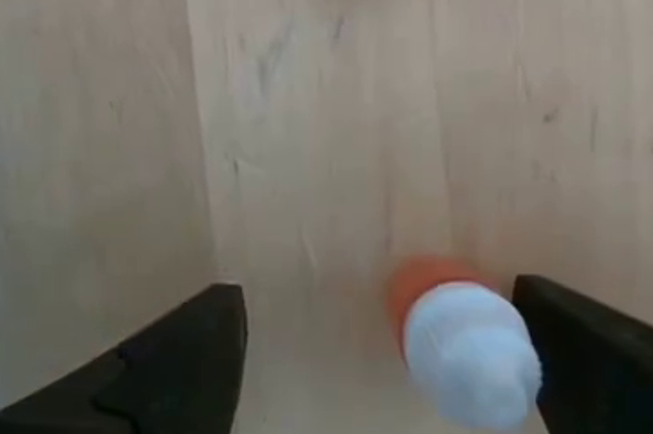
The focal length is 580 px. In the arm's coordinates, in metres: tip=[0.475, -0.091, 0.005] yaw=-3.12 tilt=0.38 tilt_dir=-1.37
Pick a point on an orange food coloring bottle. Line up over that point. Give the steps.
Orange food coloring bottle: at (461, 342)
Spot straight below the gripper: (381, 296)
Offset right in the image: about 0.009 m
Offset up in the image: about 0.001 m
Image right, in the arm's axes = (cos(yaw), sin(yaw)) = (cos(-3.12), sin(-3.12)) = (-1.000, -0.022)
Image up, in the arm's axes = (-sin(yaw), cos(yaw)) = (0.022, -1.000)
Move = offset right * image right + offset up * image up = 0.009 * (-1.000, -0.022) + 0.001 * (0.022, -1.000) = (-0.009, -0.001) m
Target = tip + move = (0.475, -0.091) + (-0.009, -0.001) = (0.466, -0.092) m
Distance to move = sqrt((-0.009)^2 + (-0.001)^2) = 0.009 m
Lined up before the move (within 0.02 m)? 0.009 < 0.02, so yes
